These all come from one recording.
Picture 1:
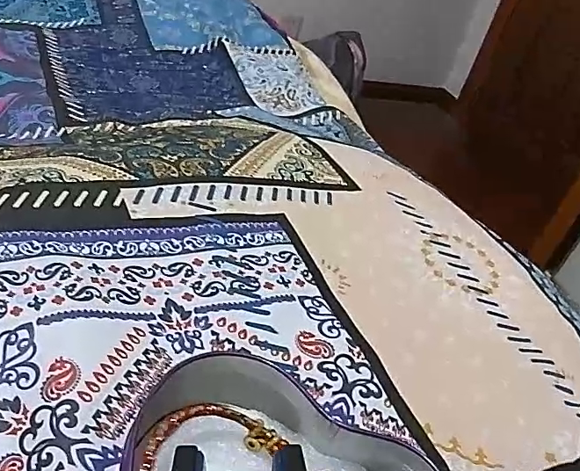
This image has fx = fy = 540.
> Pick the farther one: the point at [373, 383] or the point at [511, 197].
point at [511, 197]
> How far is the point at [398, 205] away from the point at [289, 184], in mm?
78
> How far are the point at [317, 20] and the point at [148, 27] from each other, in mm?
1252
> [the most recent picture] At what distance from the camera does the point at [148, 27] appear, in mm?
615
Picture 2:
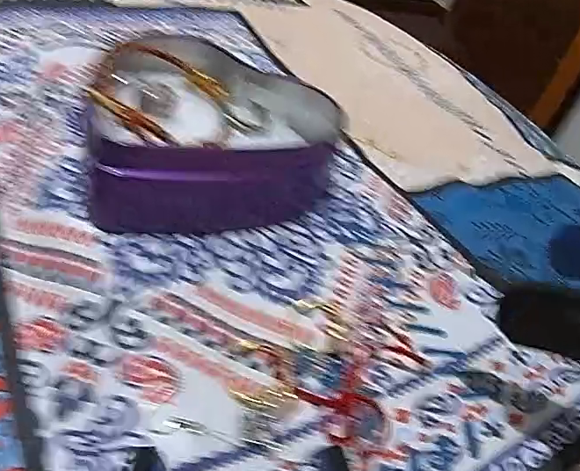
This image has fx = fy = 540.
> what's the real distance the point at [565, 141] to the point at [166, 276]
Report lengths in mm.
1300
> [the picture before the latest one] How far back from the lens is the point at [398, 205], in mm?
357
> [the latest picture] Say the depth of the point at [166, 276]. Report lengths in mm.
165
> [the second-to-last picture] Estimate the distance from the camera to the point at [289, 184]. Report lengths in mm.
329
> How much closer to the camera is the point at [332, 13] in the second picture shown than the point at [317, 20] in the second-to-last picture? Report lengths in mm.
1334
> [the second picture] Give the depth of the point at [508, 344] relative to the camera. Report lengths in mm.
170
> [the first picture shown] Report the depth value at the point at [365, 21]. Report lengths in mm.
1835
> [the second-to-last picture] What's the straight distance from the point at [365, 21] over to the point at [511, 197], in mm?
821
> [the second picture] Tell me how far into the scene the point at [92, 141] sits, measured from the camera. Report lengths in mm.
158
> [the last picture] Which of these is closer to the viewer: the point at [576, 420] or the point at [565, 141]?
point at [576, 420]
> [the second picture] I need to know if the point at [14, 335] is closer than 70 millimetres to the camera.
no
